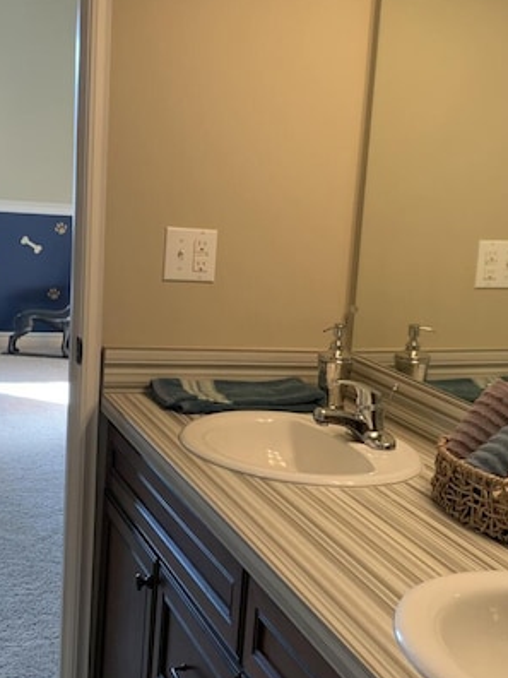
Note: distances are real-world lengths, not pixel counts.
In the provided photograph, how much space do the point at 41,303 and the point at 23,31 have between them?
1912 mm

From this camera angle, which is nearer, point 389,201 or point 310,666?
point 310,666

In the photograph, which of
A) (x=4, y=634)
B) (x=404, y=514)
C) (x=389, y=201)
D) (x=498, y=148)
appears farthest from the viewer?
(x=4, y=634)

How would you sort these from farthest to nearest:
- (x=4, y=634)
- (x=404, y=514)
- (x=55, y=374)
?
(x=55, y=374) → (x=4, y=634) → (x=404, y=514)

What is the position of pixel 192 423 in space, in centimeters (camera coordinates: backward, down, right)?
(-213, 17, -12)

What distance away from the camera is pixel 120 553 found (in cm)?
229

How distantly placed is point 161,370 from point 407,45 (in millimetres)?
885

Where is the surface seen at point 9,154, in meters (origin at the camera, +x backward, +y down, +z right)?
(-7.87, -1.31, -1.76)

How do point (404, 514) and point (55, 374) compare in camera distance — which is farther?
point (55, 374)

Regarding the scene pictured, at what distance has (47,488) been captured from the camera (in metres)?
4.48

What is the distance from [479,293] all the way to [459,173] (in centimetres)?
26

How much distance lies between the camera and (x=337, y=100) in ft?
8.11

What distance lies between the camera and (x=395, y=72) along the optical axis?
2.38m

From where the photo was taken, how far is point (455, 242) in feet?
7.12

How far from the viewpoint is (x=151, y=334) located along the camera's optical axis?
2437 mm

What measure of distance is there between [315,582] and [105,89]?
1.30 metres

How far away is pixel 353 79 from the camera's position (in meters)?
2.48

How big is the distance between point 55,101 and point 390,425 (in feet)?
20.2

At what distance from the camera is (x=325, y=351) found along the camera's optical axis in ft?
8.37

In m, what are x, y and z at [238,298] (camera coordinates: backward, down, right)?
(-2.48, -0.09, -0.04)

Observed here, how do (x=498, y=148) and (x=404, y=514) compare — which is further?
(x=498, y=148)

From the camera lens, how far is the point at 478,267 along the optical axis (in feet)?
6.84

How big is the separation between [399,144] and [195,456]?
0.87 meters
